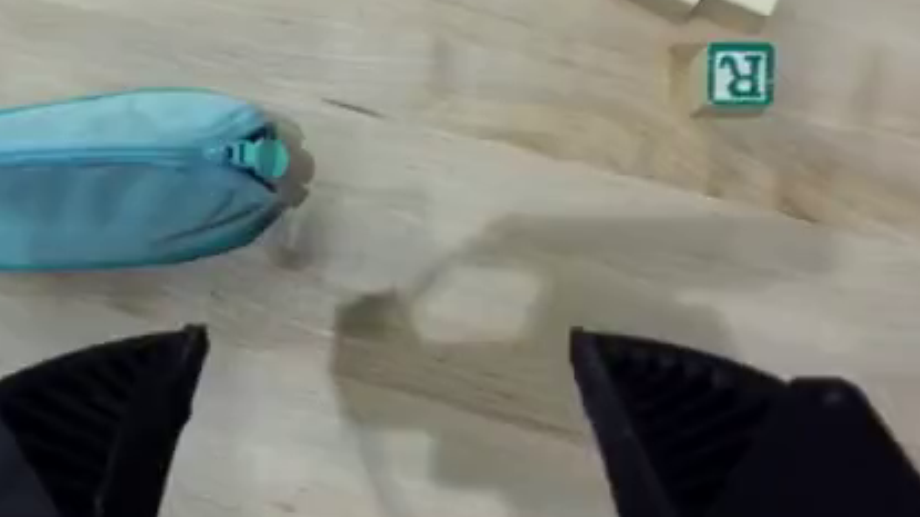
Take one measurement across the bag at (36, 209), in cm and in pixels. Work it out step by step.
Physical size ≈ 7.7 cm
Endpoints: (26, 108), (42, 269)
Apparent size = √((42 − 26)² + (269 − 108)²) = 162 px
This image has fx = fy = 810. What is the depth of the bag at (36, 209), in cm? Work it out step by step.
Distance = focal length × physical size ÷ apparent size = 810 × 7.7 ÷ 162 = 38.5 cm
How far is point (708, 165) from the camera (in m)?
0.40
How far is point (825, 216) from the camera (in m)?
0.40
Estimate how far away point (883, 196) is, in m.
0.39
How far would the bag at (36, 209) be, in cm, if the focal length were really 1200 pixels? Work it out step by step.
Distance = focal length × physical size ÷ apparent size = 1200 × 7.7 ÷ 162 = 57.0 cm
